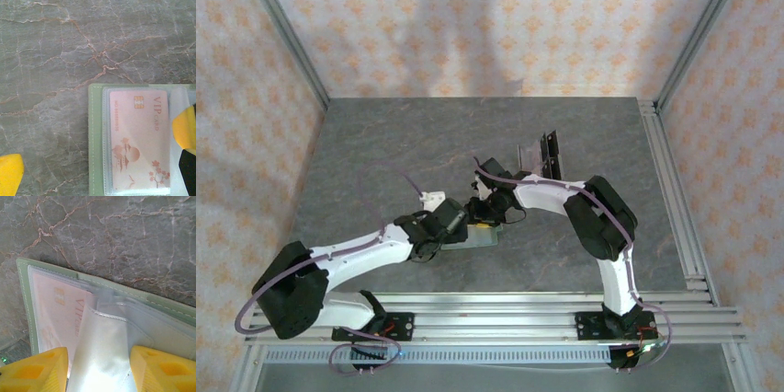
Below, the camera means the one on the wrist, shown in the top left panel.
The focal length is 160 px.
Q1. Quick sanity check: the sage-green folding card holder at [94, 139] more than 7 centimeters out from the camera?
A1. yes

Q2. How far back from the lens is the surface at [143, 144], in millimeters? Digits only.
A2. 142

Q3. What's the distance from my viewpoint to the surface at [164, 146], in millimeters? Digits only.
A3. 145

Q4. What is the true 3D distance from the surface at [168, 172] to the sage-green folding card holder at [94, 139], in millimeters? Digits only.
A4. 71

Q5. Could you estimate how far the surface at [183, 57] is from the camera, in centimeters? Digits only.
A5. 16.5

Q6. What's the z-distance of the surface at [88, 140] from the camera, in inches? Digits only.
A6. 5.8

